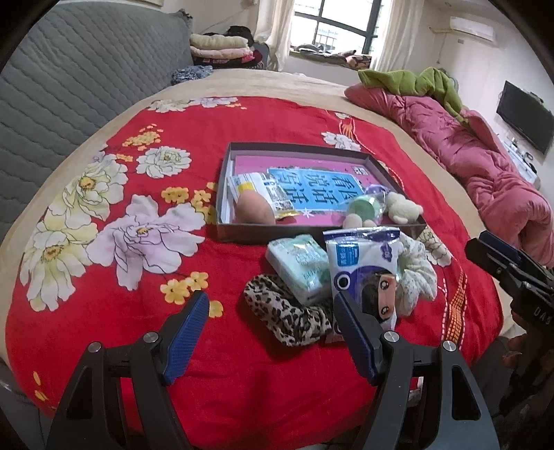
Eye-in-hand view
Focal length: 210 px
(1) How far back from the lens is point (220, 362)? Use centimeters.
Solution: About 15.9 centimeters.
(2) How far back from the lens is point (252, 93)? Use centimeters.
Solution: About 72.9 centimeters.
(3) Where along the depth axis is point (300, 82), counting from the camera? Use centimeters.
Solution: About 114.2 centimeters.
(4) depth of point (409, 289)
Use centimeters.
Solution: About 18.8 centimeters.
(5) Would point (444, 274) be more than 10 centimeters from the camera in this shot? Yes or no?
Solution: Yes.
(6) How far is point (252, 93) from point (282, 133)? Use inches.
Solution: About 17.2 inches.
